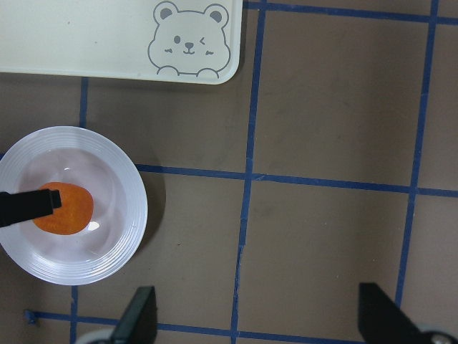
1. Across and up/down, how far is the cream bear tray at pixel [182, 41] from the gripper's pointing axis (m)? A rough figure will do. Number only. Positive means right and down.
-0.08, -0.21
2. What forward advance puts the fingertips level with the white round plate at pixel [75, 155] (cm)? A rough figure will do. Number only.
31
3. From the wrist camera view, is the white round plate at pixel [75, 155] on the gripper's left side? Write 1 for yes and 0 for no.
1
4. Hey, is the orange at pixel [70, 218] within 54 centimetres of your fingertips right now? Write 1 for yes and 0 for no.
1
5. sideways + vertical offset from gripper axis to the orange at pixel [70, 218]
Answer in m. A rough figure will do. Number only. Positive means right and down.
-0.22, 0.03
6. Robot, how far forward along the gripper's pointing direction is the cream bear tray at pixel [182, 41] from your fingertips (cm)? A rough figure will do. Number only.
33
